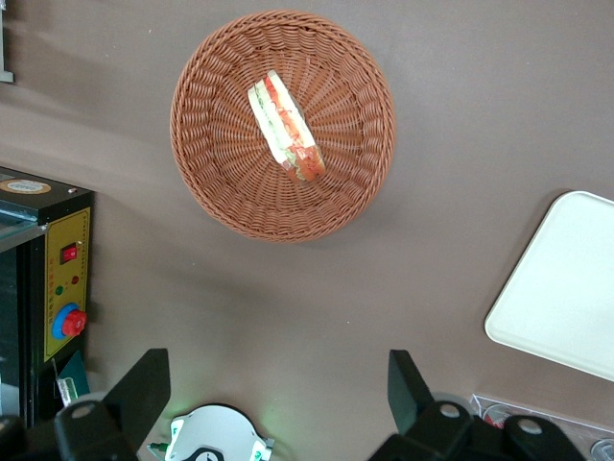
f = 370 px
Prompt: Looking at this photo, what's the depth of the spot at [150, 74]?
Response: 51.9 cm

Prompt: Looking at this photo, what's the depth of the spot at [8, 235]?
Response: 43.0 cm

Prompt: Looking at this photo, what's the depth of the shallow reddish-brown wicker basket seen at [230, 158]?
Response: 53.6 cm

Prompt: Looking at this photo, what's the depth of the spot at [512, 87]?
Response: 48.9 cm

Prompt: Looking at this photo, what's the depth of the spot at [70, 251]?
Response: 55.3 cm

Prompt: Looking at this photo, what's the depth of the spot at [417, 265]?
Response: 58.3 cm

